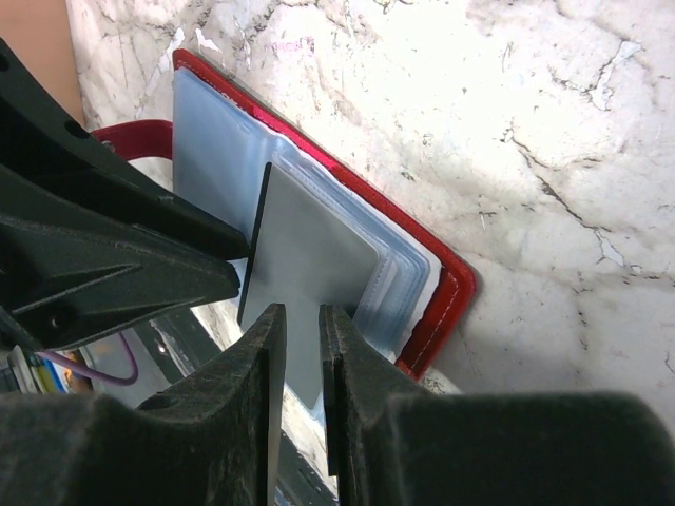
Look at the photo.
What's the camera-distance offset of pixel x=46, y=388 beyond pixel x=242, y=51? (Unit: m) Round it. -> Around 1.83 metres.
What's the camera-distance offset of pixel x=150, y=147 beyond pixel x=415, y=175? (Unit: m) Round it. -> Around 0.10 metres.
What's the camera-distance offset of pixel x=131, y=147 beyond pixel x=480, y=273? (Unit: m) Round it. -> Around 0.10 metres.
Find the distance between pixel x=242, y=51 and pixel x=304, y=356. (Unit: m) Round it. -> Around 0.12 metres.
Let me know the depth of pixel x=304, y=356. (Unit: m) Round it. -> Around 0.18 metres.
